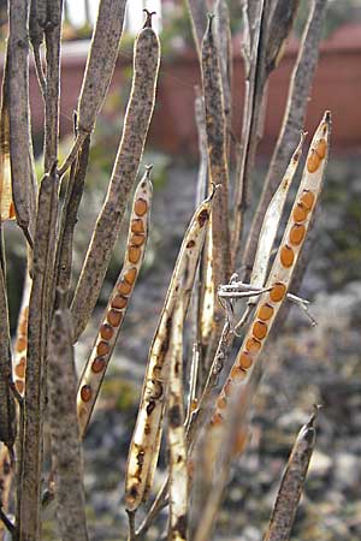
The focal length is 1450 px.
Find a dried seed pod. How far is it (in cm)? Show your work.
Position in the image: (36, 354)
Endpoints: (29, 537), (54, 166)
Size in the image = sqrt((54 - 29)^2 + (537 - 166)^2) = 372 px
Real size: about 6.2 cm
Depth = focal length * real size / size in the image = 1450 * 6.2 / 372 = 24.2 cm
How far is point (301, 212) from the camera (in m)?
0.246
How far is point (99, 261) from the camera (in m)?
0.260
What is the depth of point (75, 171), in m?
0.256
